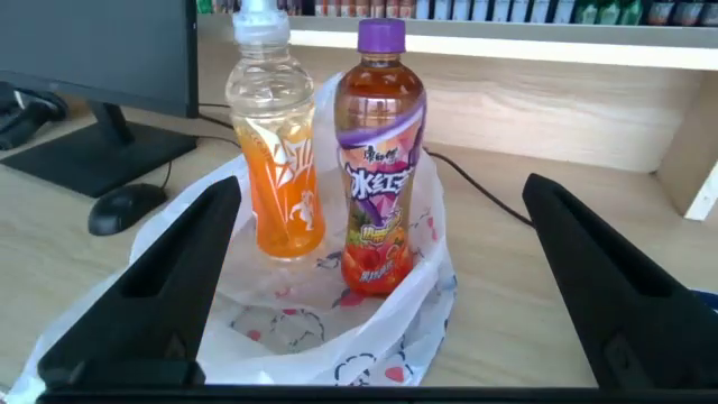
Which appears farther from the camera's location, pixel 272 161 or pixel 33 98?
pixel 33 98

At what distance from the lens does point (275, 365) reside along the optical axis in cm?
19.5

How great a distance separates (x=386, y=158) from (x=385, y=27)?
0.079m

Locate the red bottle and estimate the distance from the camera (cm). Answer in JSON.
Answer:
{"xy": [379, 168], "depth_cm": 24.8}

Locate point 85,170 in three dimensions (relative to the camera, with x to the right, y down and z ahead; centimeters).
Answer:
(-37.3, -4.1, 50.6)

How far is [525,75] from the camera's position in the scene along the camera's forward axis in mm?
487

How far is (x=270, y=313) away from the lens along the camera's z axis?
308 mm

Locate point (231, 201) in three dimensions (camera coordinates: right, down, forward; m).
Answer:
(-0.038, 0.000, 0.112)

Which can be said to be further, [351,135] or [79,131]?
[79,131]

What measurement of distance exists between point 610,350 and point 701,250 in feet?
1.334

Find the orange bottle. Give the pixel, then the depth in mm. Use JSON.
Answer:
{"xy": [275, 157], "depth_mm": 286}

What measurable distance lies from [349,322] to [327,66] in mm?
411

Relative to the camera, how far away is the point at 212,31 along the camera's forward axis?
51.8 centimetres

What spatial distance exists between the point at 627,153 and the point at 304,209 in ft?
1.447

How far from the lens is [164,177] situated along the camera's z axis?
50.1cm

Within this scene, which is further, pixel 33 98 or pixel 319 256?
pixel 33 98

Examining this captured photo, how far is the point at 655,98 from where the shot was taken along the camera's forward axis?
445 millimetres

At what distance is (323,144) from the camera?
16.32 inches

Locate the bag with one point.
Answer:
(336, 336)

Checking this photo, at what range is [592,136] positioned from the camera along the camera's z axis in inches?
19.51
